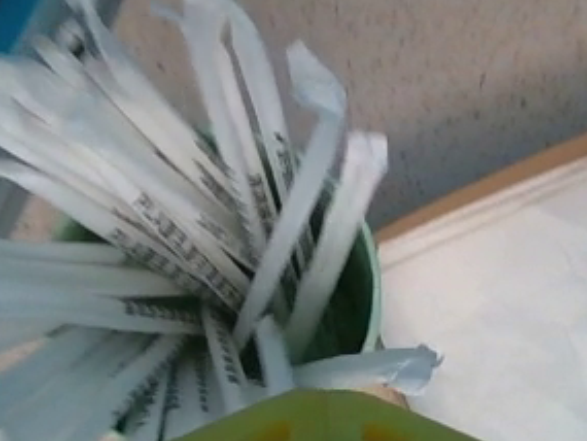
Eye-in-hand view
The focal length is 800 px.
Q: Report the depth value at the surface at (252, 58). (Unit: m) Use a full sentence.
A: The camera is separated from the surface at (252, 58) by 0.24 m.
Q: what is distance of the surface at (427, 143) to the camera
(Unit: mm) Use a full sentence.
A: The surface at (427, 143) is at a depth of 425 mm.
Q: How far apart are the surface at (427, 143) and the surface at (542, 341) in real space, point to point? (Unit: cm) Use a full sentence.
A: Measured point to point, the surface at (427, 143) and the surface at (542, 341) are 12 cm apart.
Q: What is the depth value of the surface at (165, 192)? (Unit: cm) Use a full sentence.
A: The camera sees the surface at (165, 192) at a depth of 25 cm.
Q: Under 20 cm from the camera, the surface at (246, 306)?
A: no
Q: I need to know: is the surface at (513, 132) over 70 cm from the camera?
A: no
